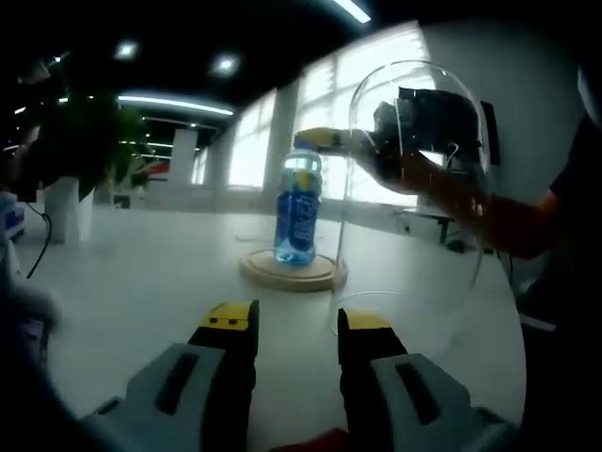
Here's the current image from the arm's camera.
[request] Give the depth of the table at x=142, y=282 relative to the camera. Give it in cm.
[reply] about 18.6 cm
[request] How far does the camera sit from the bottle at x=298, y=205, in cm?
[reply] about 30.0 cm
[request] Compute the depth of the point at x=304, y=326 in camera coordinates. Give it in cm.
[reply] about 17.9 cm
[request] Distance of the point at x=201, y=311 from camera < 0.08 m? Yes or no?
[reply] no
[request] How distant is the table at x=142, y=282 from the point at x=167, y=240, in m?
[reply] about 0.251 m
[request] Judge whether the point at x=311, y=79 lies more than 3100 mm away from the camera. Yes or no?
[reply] no
